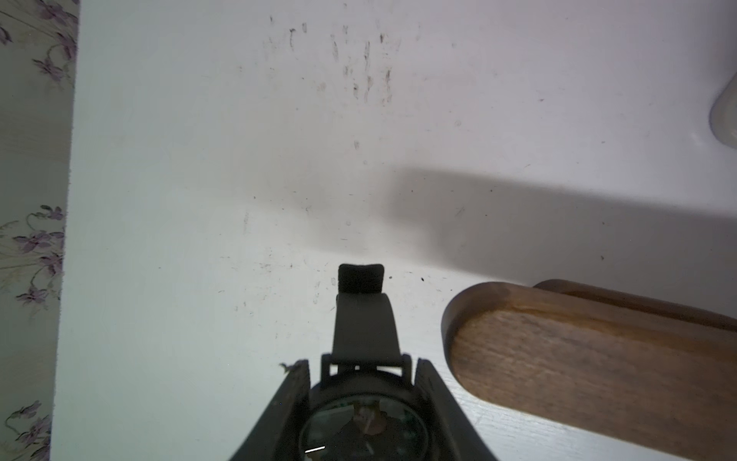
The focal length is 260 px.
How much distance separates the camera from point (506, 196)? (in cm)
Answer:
18.3 cm
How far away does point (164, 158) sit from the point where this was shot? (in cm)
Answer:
22.8 cm
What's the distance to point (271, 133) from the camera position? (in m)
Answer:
0.212 m
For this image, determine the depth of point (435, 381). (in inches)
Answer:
3.2 in
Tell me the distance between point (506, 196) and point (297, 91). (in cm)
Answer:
17.7 cm
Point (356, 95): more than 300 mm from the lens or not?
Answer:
no
